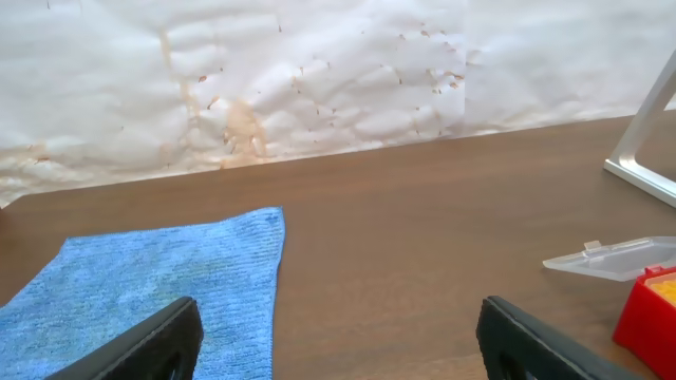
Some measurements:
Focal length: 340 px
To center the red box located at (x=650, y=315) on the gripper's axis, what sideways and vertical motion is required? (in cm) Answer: right 20.2, down 9.7
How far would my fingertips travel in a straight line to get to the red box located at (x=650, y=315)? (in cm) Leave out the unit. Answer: 24.8
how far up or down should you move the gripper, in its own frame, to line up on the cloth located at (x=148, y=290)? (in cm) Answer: down 17.4
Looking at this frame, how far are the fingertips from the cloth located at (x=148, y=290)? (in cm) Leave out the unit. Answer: 32.3
